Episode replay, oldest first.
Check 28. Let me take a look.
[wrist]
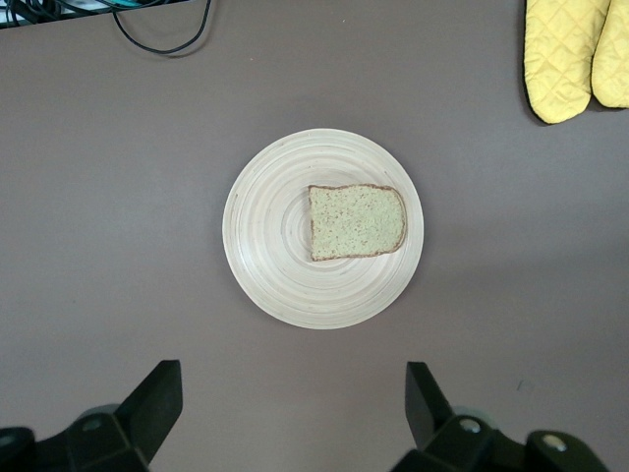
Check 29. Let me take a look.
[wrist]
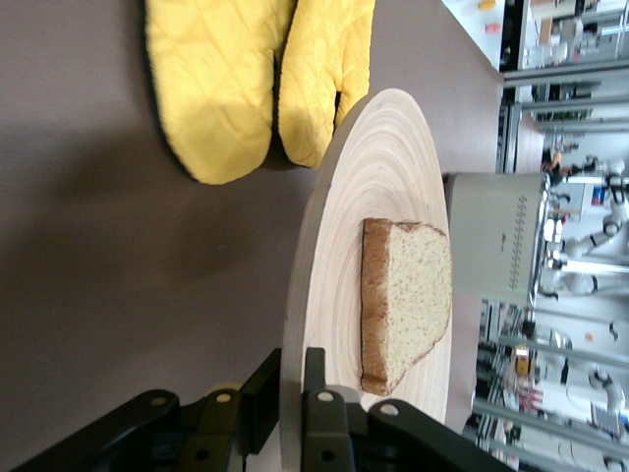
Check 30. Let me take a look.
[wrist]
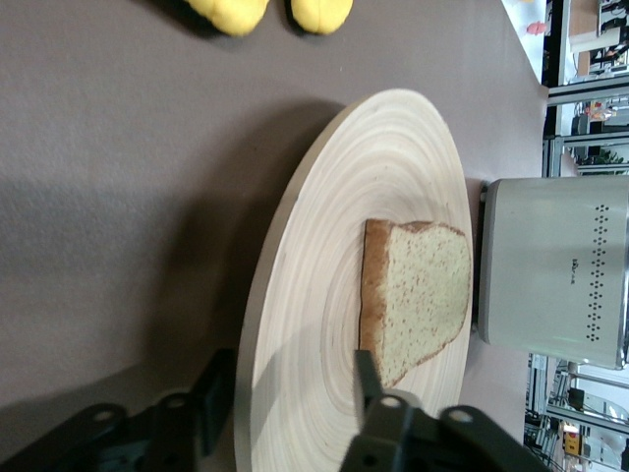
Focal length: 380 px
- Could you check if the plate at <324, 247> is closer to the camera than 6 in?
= no
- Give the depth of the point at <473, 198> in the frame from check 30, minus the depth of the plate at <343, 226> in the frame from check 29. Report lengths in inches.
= 12.1
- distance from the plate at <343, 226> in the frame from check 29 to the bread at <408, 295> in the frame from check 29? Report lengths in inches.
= 3.4
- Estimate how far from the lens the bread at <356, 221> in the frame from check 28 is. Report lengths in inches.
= 22.6
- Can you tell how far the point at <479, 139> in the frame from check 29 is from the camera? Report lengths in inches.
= 40.5
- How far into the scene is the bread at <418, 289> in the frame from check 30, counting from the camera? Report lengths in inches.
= 11.1
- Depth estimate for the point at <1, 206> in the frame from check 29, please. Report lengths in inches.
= 6.2
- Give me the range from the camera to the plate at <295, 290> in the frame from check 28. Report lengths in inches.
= 23.5
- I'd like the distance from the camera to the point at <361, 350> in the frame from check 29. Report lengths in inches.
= 9.9
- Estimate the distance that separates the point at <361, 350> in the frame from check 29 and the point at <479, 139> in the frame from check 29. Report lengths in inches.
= 37.2
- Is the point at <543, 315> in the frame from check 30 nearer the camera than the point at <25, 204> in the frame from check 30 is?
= no
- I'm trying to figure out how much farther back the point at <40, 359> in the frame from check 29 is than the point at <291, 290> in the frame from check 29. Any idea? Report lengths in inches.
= 1.4
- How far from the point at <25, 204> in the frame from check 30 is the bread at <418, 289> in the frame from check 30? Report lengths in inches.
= 9.4
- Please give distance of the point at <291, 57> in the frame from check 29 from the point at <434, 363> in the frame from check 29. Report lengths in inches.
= 11.0
